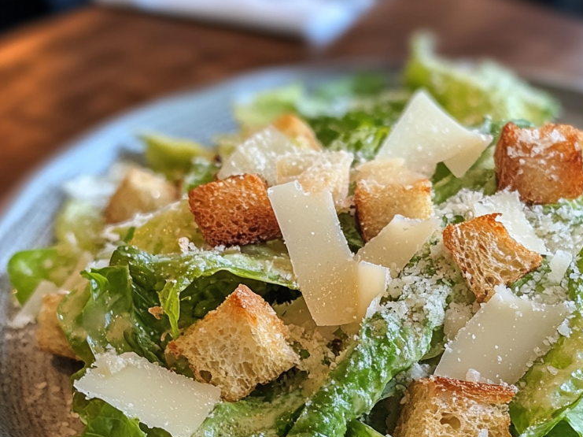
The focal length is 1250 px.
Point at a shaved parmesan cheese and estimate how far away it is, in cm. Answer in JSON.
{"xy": [149, 393], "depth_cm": 30.0}
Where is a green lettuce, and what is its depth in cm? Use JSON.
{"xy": [349, 403], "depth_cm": 29.5}
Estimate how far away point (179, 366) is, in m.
0.313
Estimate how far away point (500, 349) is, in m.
0.308
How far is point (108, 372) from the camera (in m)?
0.303
